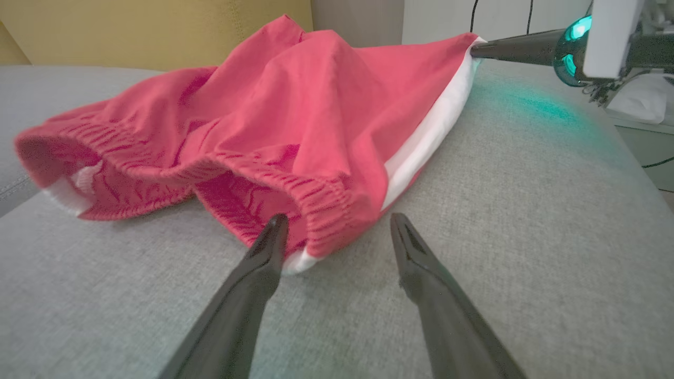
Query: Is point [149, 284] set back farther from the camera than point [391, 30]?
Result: No
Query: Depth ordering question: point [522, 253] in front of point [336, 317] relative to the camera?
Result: No
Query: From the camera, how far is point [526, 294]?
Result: Around 10.9cm
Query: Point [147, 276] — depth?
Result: Around 11.8cm
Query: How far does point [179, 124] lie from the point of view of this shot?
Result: Around 16.0cm
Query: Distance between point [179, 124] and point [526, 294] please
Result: Around 20.8cm
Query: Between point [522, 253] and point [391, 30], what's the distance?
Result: Around 78.3cm
